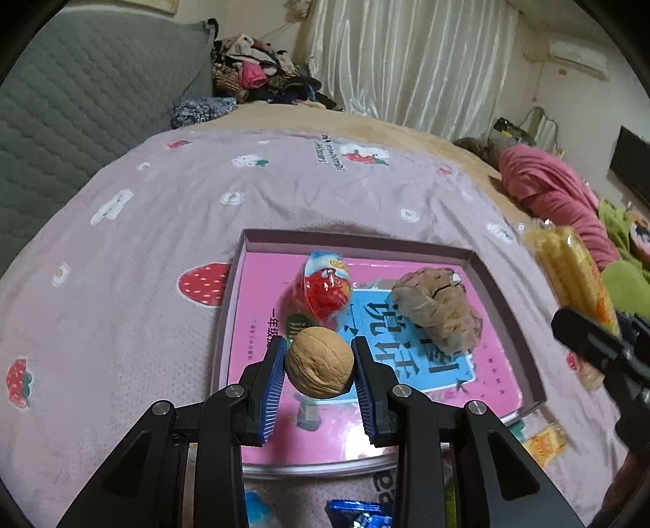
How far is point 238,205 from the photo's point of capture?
322 millimetres

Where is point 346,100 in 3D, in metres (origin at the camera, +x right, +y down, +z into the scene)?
(0.221, -1.577, 1.821)

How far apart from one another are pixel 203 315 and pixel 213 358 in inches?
2.27

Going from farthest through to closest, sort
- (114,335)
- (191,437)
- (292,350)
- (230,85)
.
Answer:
1. (230,85)
2. (114,335)
3. (292,350)
4. (191,437)

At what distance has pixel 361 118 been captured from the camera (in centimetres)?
112.6

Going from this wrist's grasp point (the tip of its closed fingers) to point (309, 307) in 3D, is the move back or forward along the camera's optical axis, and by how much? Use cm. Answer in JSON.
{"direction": "forward", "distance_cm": 6.3}

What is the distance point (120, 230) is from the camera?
256 millimetres

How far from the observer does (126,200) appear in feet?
0.986

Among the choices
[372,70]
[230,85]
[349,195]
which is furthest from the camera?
[372,70]

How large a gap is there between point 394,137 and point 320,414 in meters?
1.037

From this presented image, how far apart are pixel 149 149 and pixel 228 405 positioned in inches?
25.33

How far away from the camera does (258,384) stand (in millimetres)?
83

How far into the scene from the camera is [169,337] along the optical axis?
0.607 ft

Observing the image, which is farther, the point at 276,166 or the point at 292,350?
the point at 276,166

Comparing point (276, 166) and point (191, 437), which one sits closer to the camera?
point (191, 437)

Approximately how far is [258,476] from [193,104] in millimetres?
1184

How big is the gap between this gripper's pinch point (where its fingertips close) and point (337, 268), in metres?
0.088

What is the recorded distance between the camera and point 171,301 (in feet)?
0.686

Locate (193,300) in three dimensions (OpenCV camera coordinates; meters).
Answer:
(-0.122, 0.022, 0.217)

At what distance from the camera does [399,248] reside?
0.293 meters

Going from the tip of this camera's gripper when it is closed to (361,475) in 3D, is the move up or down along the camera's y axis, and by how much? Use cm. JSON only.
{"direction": "down", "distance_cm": 10.9}

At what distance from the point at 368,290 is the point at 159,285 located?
0.219 m

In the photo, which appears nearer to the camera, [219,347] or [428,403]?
[428,403]

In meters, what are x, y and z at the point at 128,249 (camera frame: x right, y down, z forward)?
(-0.234, -0.035, 0.238)

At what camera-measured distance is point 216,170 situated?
1.279 feet

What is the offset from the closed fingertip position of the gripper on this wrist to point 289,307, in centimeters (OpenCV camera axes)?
(-3.0, -0.8, 10.2)

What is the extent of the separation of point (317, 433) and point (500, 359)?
212mm
